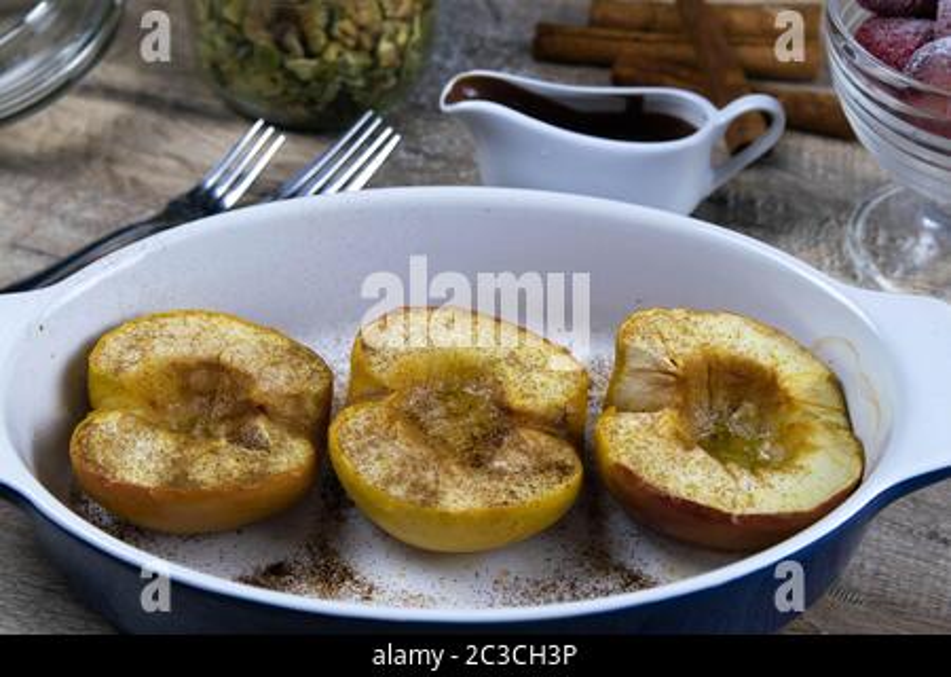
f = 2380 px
**Question:** I'm trying to figure out if the baked apple half near (723,430) or the white ceramic gravy boat is closer to the camera. Which?
**Answer:** the baked apple half

**Question:** For this image, determine the depth of the spot at pixel (804,125).
**Answer:** 979 mm

**Question:** Looking at this photo, what's the depth of the cinnamon stick near (662,49)?
**Answer:** 1004 mm

**Question:** How far from the white ceramic gravy boat near (605,155) is the baked apple half near (723,430)?
**Answer:** 158 mm

**Question:** Depth reading at the spot at pixel (878,41)?
**Answer:** 866 mm

**Question:** Distance of the spot at pixel (206,28) from the lens?
**Answer:** 933 mm

